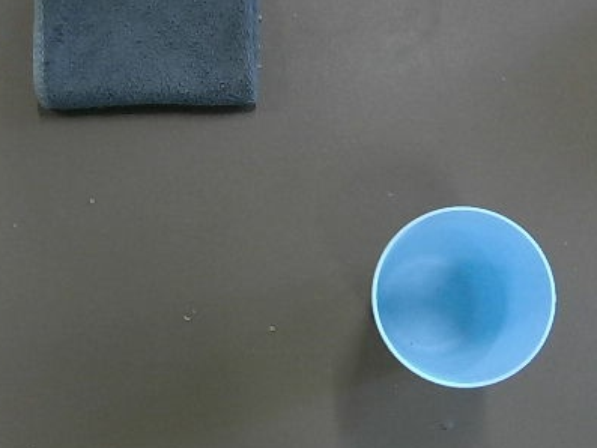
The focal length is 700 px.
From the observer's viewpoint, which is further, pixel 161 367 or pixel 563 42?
pixel 563 42

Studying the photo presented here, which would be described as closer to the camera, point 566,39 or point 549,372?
point 549,372

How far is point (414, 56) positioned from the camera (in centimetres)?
39.8

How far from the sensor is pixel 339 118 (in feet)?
1.287

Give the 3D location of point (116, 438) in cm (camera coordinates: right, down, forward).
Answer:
(-9.7, 11.4, 36.5)

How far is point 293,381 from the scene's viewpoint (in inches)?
14.51

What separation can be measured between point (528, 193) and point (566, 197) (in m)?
0.021

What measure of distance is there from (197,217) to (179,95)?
2.65 inches

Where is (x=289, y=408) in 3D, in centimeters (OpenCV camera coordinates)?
(-0.5, 9.8, 36.6)

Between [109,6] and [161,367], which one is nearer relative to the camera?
[161,367]

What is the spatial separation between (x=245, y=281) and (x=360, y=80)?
131mm

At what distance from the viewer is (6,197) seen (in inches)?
15.23

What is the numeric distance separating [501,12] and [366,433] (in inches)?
9.74

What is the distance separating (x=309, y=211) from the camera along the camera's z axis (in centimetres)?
38.4

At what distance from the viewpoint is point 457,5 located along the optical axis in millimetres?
403

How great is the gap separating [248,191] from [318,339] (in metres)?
0.089

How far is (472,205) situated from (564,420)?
0.405ft

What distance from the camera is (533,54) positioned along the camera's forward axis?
0.397 m

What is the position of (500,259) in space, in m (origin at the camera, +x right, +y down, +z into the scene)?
(0.095, 0.017, 0.328)

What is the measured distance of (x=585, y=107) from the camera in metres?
0.392

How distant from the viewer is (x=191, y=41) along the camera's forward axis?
39.0cm
